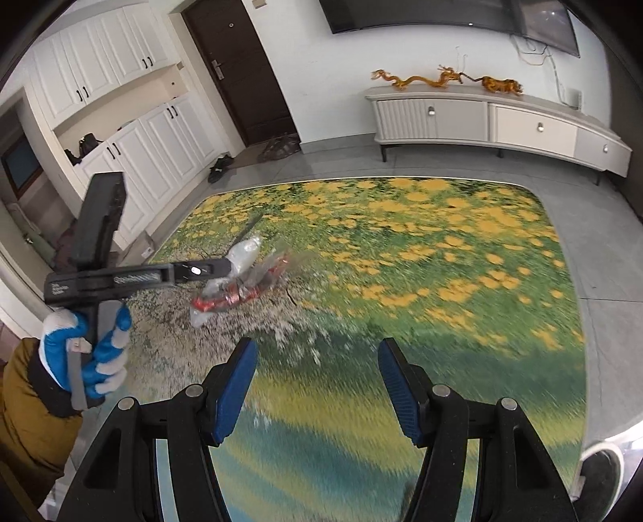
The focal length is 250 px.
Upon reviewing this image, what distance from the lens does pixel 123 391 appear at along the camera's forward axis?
0.683ft

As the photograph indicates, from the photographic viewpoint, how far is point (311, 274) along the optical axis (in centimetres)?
23.7

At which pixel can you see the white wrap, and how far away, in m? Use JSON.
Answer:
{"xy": [246, 252], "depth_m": 0.237}

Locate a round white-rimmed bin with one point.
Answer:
(599, 458)

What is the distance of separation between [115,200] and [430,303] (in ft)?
0.869

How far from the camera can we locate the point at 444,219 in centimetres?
22.9

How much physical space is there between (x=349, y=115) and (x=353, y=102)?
96 mm

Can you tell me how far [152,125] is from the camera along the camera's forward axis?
4.819ft

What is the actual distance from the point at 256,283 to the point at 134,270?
0.371 feet

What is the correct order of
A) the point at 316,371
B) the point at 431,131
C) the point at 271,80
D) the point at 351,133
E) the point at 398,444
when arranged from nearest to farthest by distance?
1. the point at 398,444
2. the point at 316,371
3. the point at 431,131
4. the point at 351,133
5. the point at 271,80

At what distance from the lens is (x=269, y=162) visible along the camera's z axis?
1.804 metres

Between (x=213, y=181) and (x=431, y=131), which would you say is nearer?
(x=431, y=131)

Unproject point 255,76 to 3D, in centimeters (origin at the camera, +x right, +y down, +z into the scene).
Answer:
(-58.6, -191.0, 169.1)

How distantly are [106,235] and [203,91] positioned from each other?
264.2 cm

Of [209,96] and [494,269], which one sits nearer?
[494,269]

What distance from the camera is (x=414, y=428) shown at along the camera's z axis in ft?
0.212

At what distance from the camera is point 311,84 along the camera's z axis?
48.25 inches

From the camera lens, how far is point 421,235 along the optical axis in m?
0.225

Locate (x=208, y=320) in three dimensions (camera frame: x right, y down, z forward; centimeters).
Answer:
(-11.1, 4.1, 23.3)
